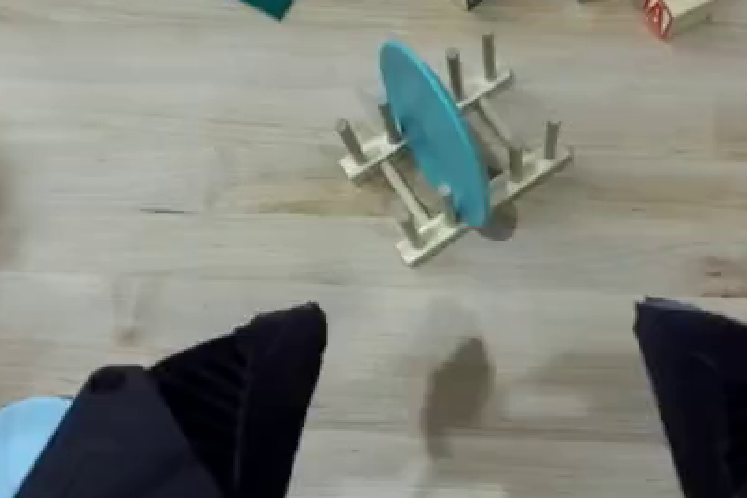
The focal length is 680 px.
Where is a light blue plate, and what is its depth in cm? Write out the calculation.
Location: (423, 107)
Endpoints: (392, 42), (480, 225)
Size in pixels = sqrt((480 - 392)^2 + (225 - 42)^2) = 203 px
Real size ≈ 10.8 cm
Distance = focal length * real size / size in pixels = 680 * 10.8 / 203 = 36.2 cm
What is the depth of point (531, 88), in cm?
46.4
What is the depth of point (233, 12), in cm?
48.3
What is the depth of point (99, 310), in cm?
44.3
